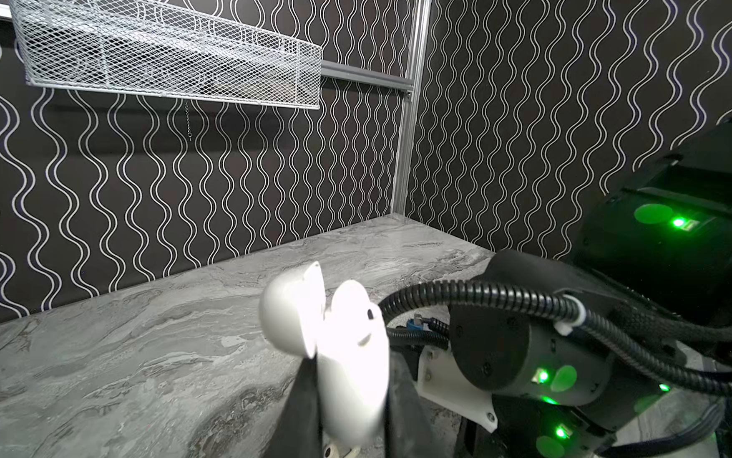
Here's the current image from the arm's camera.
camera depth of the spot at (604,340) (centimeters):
13.5
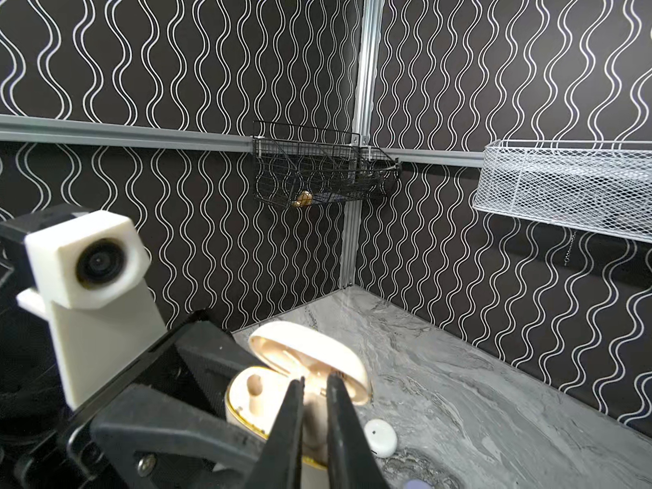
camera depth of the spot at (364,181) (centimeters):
75.8
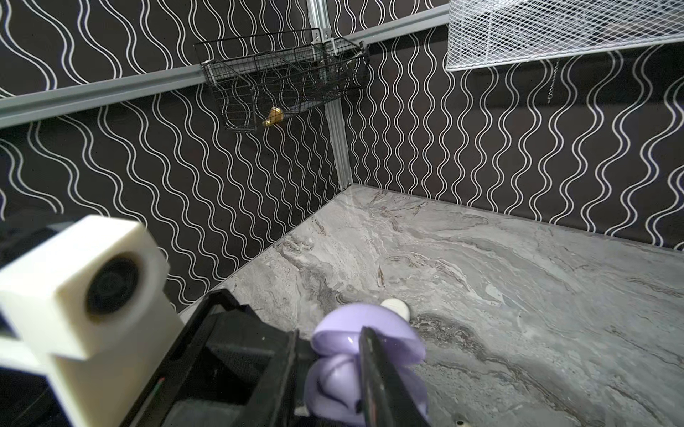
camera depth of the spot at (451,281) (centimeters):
42.7
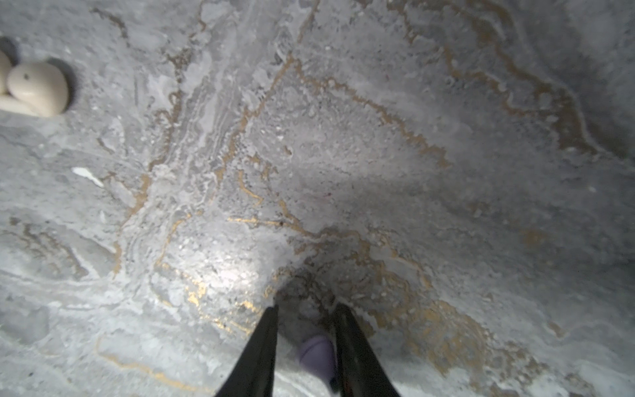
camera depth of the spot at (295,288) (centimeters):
9.7
